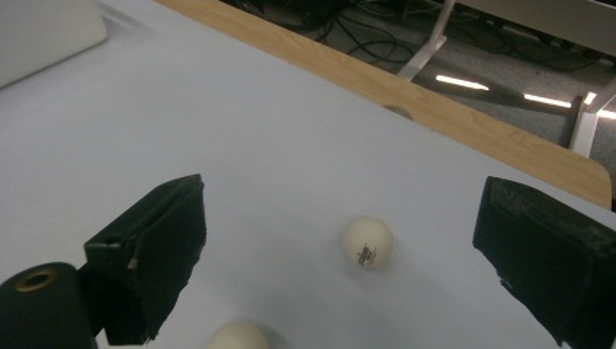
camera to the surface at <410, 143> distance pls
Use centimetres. 34.7
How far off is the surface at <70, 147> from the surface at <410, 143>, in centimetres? 35.0
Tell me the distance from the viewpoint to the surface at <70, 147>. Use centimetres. 31.0
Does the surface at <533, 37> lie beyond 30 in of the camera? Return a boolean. True
